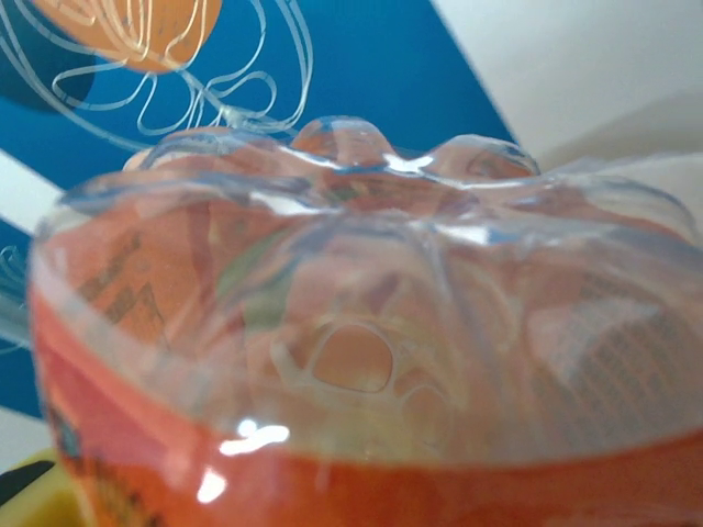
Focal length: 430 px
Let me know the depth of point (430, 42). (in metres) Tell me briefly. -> From where the picture was taken, point (430, 42) is about 0.285 m away.
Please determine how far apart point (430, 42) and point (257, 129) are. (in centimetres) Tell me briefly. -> The distance separating point (430, 42) and point (257, 129) is roughly 15.5 cm.
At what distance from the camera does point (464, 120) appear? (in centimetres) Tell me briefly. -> Looking through the camera, point (464, 120) is about 32.6 cm away.
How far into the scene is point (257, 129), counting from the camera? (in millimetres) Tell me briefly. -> In camera coordinates, point (257, 129) has a depth of 361 mm.
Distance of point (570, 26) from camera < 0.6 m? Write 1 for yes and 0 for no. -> 1
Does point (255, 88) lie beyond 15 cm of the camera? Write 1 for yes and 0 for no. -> 1
